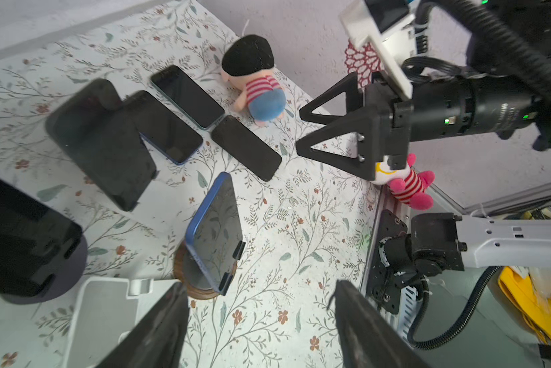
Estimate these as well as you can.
To get the blue-cased phone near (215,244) sharp after focusing on the doll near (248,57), would the focus have to move closer in?
yes
Suppose a grasp at the current spot misses the blue-cased phone. Seen from the camera, which side of the blue-cased phone did the empty grasp land on, left or right?
right
